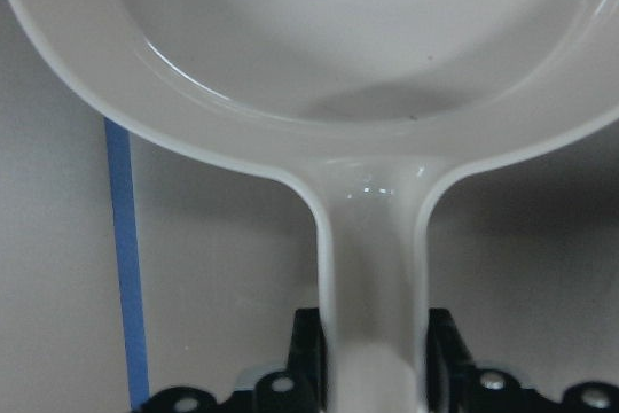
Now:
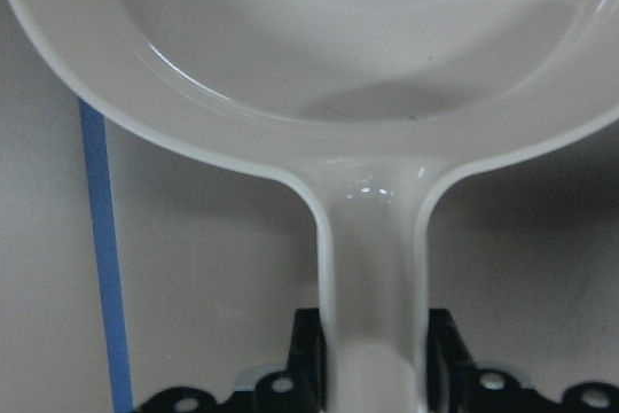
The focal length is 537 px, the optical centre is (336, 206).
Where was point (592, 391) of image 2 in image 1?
on the gripper
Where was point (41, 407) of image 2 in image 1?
[57, 399]
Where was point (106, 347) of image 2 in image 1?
[123, 337]
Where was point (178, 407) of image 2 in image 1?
on the gripper
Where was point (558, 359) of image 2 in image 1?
[581, 356]
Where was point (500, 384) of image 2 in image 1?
on the gripper
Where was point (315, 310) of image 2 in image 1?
on the gripper
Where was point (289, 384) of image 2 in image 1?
on the gripper
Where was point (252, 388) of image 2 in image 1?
on the gripper
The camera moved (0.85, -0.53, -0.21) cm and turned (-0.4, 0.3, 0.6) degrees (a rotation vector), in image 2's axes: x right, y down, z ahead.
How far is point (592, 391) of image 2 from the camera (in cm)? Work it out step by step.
Same point in image 1: it moves with the camera, so can't triangulate
Estimated depth ~ 10.4 cm
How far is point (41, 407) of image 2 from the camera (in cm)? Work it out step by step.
Same point in image 1: (57, 399)
Lens distortion: small
Corrected for the turn = (57, 399) rotated by (0.4, -0.3, -0.6) degrees = (56, 398)
Disparity in x = 56 - 41 = 15 px
Pixels from centre = 56 - 336 = -280 px
Depth = (focal length * move right - pixels from centre * move ahead) / disparity = (537 * 0.85 - (-280) * (-0.21)) / 15 = (456.45 - 58.8) / 15 = 397.65 / 15 = 26.5 cm
